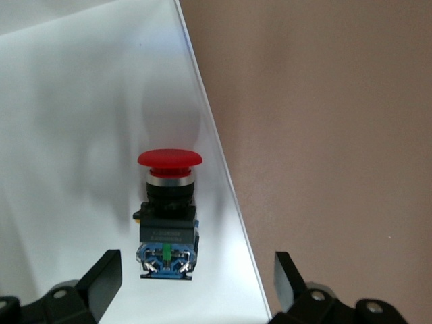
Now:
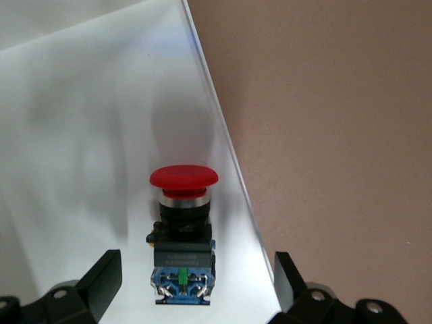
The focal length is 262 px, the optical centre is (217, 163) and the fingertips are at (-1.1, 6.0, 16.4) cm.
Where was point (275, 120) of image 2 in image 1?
[264, 115]
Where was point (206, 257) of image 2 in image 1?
[189, 233]
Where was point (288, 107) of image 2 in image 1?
[277, 103]
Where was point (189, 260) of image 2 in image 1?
[172, 237]
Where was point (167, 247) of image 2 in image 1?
[152, 223]
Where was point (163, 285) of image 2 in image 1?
[147, 260]
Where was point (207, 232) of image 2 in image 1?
[191, 212]
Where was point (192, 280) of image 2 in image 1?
[175, 256]
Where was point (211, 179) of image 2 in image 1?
[195, 160]
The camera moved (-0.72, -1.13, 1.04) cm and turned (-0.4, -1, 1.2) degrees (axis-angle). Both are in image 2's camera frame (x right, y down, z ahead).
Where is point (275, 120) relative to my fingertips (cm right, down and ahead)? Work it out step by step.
In image 1: (264, 115)
Lens distortion: small
Without the rotation = (264, 115) rotated by (0.4, 1, -1.2) degrees = (268, 112)
Parallax in y = 112 - 120 = -8 px, too small to triangulate
Estimated depth ≈ 31.3 cm
Right of the camera = (x - centre x) × depth / focal length = (275 - 217) × 31.3 / 262 = 6.9 cm
Down from the camera = (y - centre y) × depth / focal length = (120 - 163) × 31.3 / 262 = -5.1 cm
From the fingertips = (right, down, depth) - fingertips = (6.9, -5.1, 31.3) - (-1.1, 6.0, 16.4) = (8.0, -11.1, 14.9) cm
Between the fingers? no
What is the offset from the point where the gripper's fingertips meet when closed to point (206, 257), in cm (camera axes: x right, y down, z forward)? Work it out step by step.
In image 1: (189, 233)
Lens distortion: small
Without the rotation = (189, 233) rotated by (0.4, 1, -1.2) degrees = (195, 231)
Parallax in y = 231 - 257 = -26 px
Pixels from centre = 231 - 163 = 68 px
Depth = (focal length × move down - pixels from centre × move ahead) / parallax = (262 × (-1.13) - 68 × 1.04) / (-26) = (-296.06 - 70.72) / (-26) = -366.78 / (-26) = 14.1 cm
Right of the camera = (x - centre x) × depth / focal length = (206 - 217) × 14.1 / 262 = -0.6 cm
Down from the camera = (y - centre y) × depth / focal length = (257 - 163) × 14.1 / 262 = 5.1 cm
From the fingertips = (right, down, depth) - fingertips = (-0.6, 5.1, 14.1) - (-1.1, 6.0, 16.4) = (0.5, -0.9, -2.3) cm
Between the fingers? maybe
